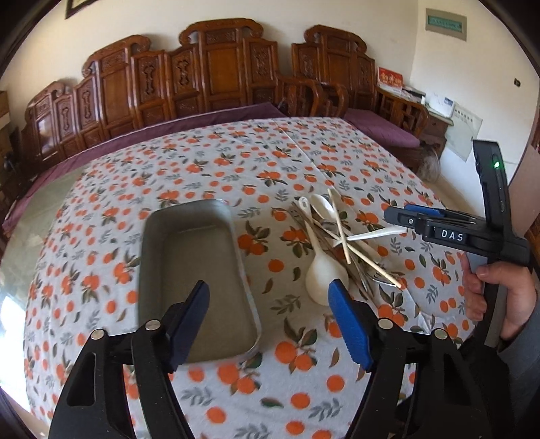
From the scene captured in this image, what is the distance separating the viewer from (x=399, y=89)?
1199 mm

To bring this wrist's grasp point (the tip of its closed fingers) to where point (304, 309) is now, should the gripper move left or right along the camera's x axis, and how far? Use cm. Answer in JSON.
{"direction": "right", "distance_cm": 4.2}

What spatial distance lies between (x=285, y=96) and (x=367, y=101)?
745 mm

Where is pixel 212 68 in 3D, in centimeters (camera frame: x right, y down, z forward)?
(-34.2, -96.7, 93.5)

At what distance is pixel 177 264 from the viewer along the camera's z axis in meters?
0.268

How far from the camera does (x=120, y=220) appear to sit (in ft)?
1.057

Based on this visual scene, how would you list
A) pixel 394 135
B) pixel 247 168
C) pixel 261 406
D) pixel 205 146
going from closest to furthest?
pixel 261 406, pixel 247 168, pixel 205 146, pixel 394 135

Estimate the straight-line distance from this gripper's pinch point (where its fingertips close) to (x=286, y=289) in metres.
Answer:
0.129

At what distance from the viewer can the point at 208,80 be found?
970 millimetres

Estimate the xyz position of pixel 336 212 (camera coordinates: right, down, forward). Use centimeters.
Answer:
(10.6, -2.8, 31.9)

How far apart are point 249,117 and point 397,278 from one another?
1015mm

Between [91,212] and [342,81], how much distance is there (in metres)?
1.597

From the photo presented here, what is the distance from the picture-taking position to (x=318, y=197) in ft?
1.117

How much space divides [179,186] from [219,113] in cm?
87.1

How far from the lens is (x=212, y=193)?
0.372 metres

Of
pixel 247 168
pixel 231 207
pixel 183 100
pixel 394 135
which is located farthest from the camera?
pixel 183 100

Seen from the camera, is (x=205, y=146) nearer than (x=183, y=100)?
Yes

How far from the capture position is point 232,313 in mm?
228

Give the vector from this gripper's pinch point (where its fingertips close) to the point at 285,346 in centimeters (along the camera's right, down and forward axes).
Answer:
(1.8, 9.4, 7.2)

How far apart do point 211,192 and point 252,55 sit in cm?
115.1

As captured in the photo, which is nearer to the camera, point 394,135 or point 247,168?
point 247,168

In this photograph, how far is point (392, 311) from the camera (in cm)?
22.5

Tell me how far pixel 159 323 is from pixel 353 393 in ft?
0.705

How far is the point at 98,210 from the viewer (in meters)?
0.341

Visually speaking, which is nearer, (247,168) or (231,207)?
(231,207)

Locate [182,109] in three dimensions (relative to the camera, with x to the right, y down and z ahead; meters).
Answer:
(-0.534, -0.732, 1.031)

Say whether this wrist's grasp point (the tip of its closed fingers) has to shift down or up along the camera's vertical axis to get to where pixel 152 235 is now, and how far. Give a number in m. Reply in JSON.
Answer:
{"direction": "up", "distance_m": 0.027}
